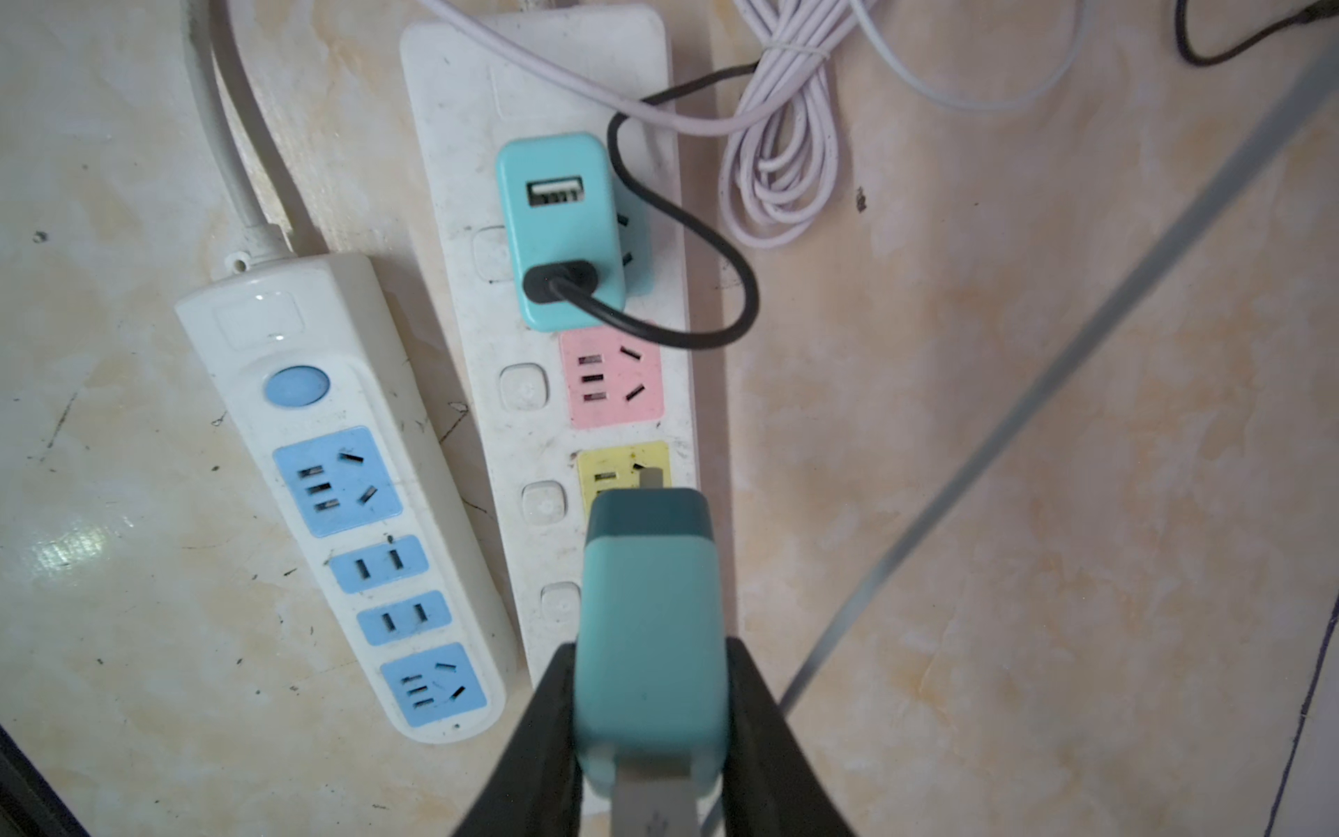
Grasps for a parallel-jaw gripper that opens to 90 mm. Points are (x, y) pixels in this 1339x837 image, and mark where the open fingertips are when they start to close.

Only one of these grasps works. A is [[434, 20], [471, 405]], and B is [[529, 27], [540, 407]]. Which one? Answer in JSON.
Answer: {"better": "B", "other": "misses"}

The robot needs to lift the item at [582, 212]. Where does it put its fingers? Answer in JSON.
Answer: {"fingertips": [[615, 80], [619, 372]]}

